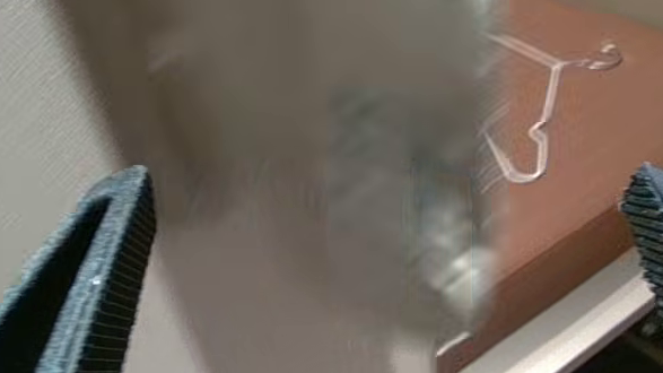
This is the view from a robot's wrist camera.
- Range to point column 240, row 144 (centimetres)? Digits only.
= 20.9
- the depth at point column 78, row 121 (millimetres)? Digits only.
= 191
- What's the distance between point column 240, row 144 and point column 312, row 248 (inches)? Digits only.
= 2.6
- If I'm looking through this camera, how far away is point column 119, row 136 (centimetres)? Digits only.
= 19.9
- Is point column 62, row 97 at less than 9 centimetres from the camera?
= no
